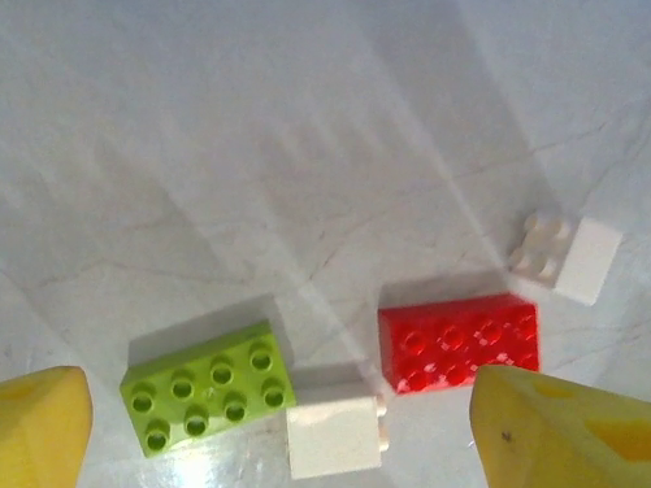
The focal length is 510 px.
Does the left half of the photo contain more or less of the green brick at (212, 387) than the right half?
more
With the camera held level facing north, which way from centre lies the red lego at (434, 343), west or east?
east
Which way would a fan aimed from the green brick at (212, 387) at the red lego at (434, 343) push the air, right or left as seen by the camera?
right
